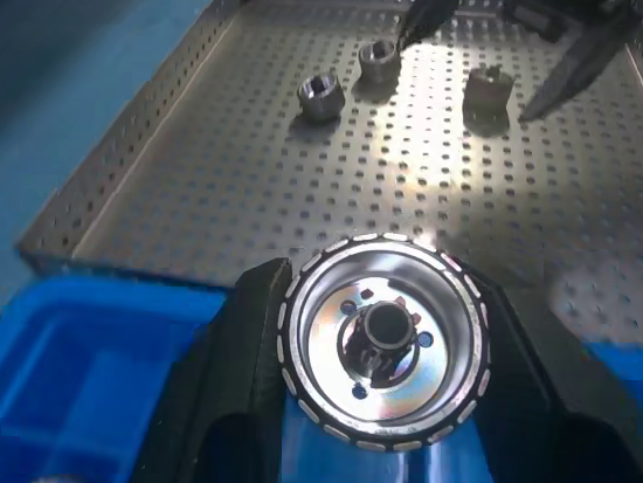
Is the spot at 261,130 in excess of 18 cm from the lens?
Yes

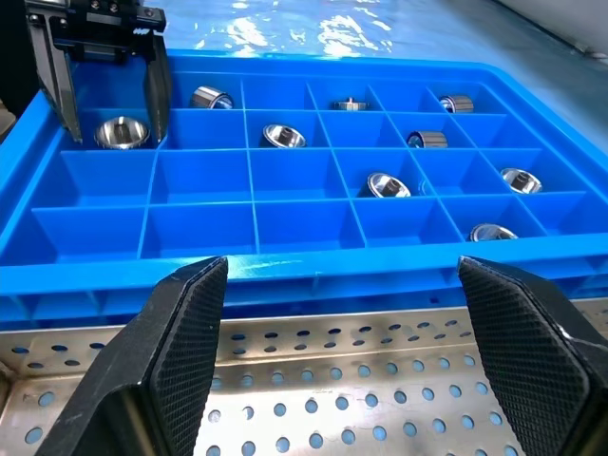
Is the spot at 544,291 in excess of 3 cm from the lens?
Yes

